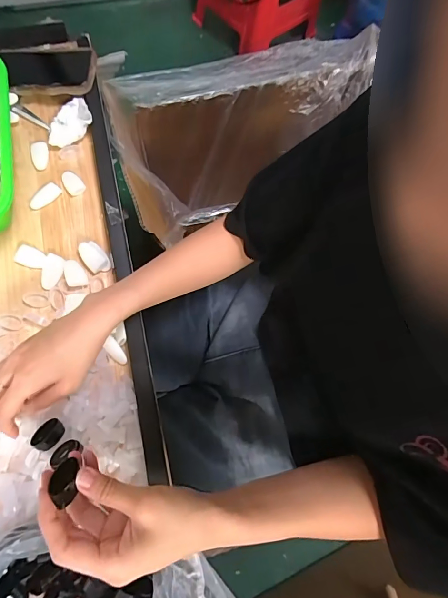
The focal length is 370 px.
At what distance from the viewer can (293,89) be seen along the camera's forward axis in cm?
71.5

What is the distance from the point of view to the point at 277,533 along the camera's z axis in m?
0.33

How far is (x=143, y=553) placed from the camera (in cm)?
26.3

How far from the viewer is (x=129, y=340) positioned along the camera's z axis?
1.372ft

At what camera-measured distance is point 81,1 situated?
1580 mm

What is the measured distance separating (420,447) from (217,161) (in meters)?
0.70

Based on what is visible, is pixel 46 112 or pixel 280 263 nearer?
pixel 280 263

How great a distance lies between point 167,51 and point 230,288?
4.306ft

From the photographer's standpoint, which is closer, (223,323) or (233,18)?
(223,323)

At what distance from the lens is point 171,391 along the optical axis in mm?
568

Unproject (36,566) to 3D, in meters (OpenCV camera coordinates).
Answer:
(-0.178, 0.252, 0.339)

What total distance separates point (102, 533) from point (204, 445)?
0.22 m

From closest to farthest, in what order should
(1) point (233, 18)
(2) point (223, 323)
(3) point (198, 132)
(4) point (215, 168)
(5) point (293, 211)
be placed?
(5) point (293, 211) < (2) point (223, 323) < (3) point (198, 132) < (4) point (215, 168) < (1) point (233, 18)

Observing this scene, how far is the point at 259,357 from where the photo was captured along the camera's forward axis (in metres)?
0.48

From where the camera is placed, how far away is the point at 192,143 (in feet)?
2.48

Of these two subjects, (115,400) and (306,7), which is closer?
(115,400)

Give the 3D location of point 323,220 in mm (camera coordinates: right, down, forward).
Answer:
(104, -85, 402)

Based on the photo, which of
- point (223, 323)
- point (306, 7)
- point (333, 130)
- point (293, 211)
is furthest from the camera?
point (306, 7)

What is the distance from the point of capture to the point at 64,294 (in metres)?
0.44

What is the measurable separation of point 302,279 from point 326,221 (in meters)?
0.07

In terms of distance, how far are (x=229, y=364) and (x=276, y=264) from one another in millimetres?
158

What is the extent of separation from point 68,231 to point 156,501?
1.160 feet

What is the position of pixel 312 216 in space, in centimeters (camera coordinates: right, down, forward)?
(9.3, -9.0, 40.3)
